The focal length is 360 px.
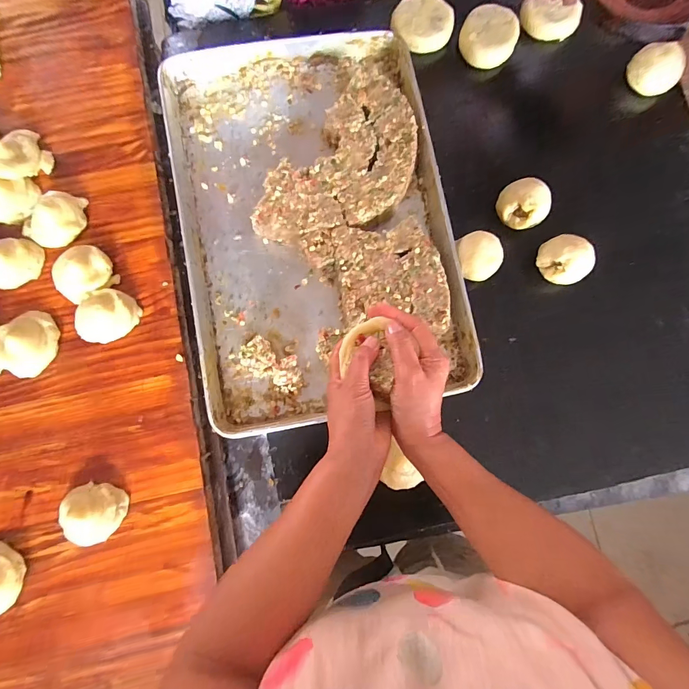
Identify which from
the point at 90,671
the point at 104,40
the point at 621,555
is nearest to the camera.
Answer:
the point at 90,671

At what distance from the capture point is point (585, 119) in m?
0.684

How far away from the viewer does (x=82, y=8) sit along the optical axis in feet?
2.020

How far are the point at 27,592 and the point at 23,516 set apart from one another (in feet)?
0.320

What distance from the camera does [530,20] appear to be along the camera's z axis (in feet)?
2.132

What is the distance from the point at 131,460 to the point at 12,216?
0.410 meters

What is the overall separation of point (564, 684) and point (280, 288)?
1.724 ft

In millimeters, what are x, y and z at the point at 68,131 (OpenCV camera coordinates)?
(-445, -344, 587)

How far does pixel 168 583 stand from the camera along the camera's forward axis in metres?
0.502

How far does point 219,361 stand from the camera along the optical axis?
1.816 feet

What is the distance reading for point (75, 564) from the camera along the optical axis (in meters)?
0.494

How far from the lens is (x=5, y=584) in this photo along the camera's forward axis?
47.3cm

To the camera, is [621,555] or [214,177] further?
[621,555]

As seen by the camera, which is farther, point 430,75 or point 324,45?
point 430,75

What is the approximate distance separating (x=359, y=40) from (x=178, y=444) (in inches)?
27.91

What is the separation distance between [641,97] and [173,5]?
2.786ft

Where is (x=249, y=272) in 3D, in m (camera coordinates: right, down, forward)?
(-0.152, -0.116, 0.585)

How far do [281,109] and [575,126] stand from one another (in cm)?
55.2

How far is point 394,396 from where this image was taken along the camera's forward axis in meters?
0.345

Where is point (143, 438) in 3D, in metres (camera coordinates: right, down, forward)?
(-0.289, 0.136, 0.523)

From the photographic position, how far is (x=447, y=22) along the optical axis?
0.636m

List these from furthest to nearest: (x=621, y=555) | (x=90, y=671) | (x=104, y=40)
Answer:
(x=621, y=555) > (x=104, y=40) > (x=90, y=671)

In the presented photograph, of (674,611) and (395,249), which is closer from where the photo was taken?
(395,249)
